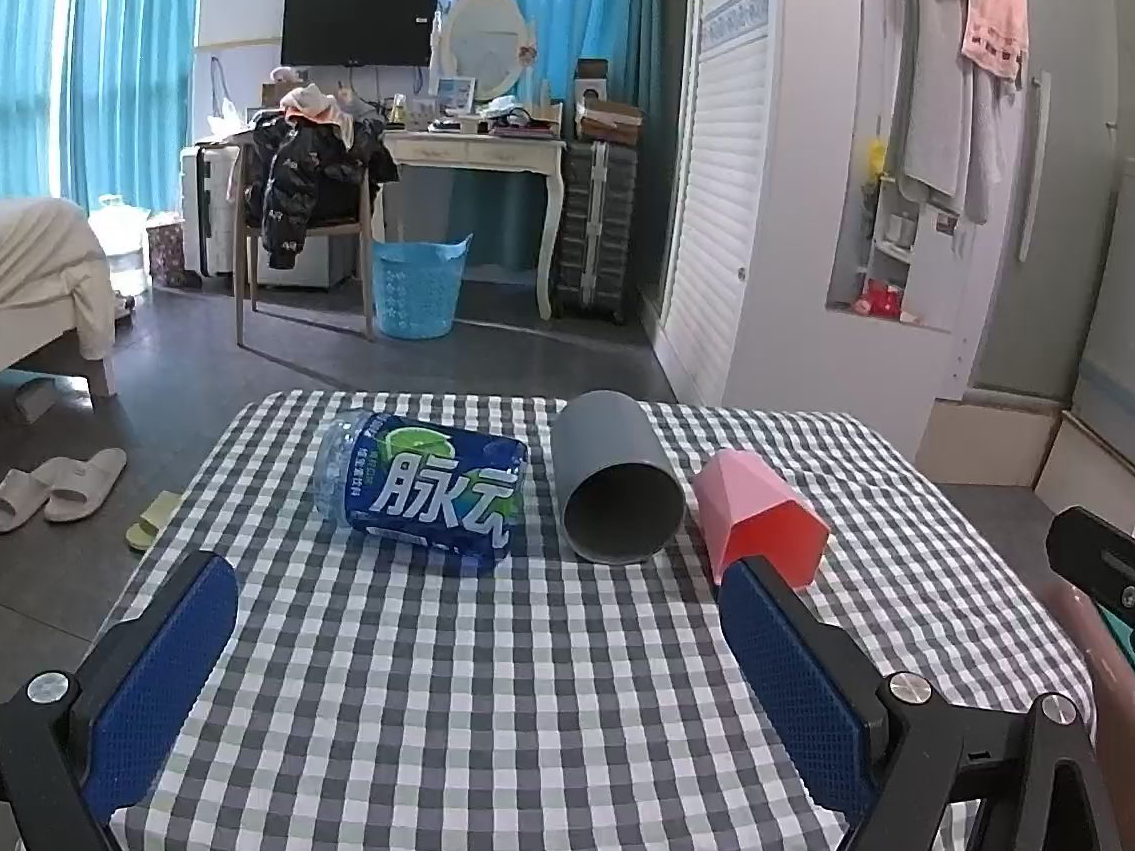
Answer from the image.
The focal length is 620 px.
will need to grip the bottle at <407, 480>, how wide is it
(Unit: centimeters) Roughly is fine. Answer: 7 centimeters
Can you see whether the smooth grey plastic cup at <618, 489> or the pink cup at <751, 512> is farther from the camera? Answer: the smooth grey plastic cup
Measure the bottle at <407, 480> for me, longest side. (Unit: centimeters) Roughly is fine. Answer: 11 centimeters
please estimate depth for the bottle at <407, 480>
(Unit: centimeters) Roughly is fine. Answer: 32 centimeters
